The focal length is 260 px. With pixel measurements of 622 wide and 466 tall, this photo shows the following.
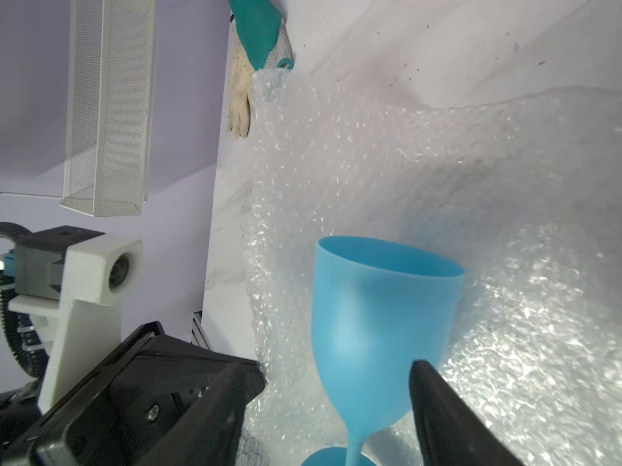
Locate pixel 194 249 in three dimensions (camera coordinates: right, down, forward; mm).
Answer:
(-268, 35, 627)

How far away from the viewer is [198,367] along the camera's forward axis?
17.8 centimetres

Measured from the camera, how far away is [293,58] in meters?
0.329

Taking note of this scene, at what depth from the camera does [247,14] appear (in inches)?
14.34

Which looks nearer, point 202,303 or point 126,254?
point 126,254

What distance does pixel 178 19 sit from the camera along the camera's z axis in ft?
1.687

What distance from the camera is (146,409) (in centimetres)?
16.8

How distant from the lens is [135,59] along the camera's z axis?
0.392 metres

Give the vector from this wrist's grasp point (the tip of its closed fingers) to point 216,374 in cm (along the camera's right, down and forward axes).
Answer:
(-6.8, 3.8, 8.3)

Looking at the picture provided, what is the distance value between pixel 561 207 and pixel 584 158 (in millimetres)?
23

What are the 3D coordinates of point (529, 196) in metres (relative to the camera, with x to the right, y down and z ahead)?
(0.118, -0.018, 0.135)

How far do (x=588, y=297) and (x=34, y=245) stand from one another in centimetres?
27.7

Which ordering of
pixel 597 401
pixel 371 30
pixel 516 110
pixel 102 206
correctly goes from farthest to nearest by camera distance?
pixel 102 206, pixel 371 30, pixel 516 110, pixel 597 401

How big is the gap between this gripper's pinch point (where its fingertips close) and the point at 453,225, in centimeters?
12.5

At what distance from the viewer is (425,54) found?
18.4cm

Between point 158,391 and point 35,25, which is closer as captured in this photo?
point 158,391

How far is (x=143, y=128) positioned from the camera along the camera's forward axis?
1.395 feet

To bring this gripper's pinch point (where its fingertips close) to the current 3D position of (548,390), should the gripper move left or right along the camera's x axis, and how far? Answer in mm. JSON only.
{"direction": "right", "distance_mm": 115}

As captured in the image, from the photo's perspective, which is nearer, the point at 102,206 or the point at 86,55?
the point at 102,206

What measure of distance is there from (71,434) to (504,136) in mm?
272

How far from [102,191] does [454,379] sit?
46.7 cm

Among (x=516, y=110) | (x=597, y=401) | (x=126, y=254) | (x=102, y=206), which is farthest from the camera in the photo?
(x=102, y=206)

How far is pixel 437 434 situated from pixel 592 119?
14.8 centimetres

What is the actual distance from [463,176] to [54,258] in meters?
0.237

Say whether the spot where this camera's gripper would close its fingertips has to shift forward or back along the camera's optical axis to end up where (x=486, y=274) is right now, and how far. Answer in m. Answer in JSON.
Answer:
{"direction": "forward", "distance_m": 0.055}

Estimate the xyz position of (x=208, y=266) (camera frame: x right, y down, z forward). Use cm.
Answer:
(-22.2, 6.8, 58.7)

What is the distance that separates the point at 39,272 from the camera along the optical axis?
0.481ft
